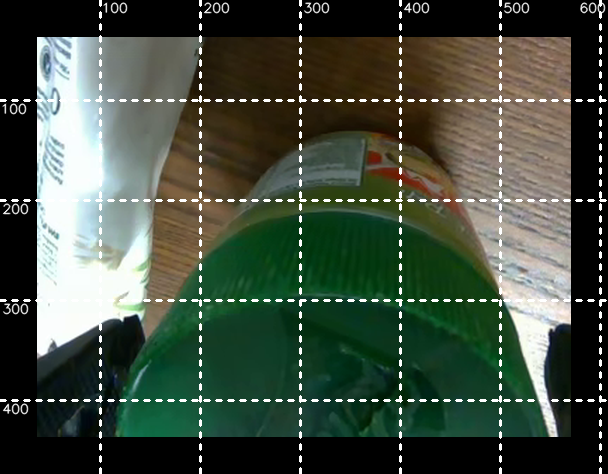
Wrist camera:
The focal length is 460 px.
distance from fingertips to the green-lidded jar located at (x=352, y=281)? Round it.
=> 4 centimetres.
